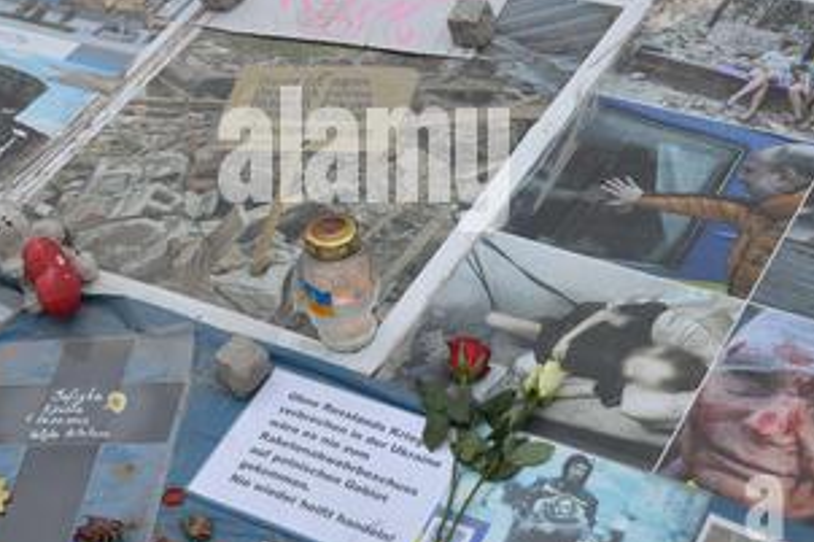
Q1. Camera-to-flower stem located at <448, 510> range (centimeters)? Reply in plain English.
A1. Roughly 183 centimetres.

